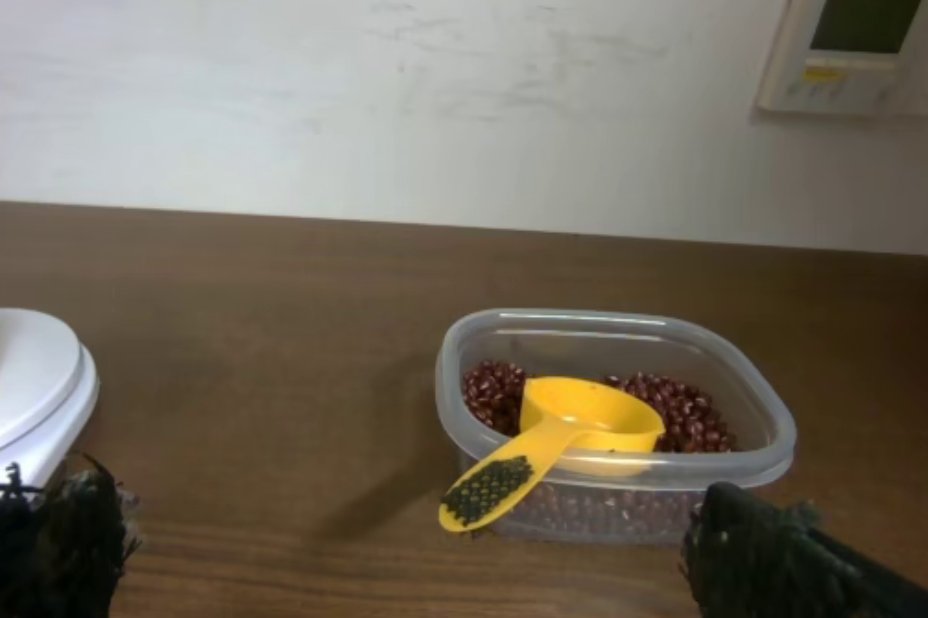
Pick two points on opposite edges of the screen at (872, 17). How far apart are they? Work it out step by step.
True size ≈ 8.0 cm
Edge pixels: (819, 15), (911, 20)
Apparent size = √((911 - 819)² + (20 - 15)²) = 92 px
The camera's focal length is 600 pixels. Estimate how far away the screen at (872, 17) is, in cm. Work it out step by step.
Distance = focal length × true size / apparent size = 600 × 8.0 / 92 = 52.2 cm
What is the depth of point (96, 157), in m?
0.601
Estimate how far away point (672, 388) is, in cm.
33.5
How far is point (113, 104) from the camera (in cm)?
57.5
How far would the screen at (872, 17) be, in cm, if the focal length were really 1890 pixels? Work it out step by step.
Distance = focal length × true size / apparent size = 1890 × 8.0 / 92 = 164.3 cm
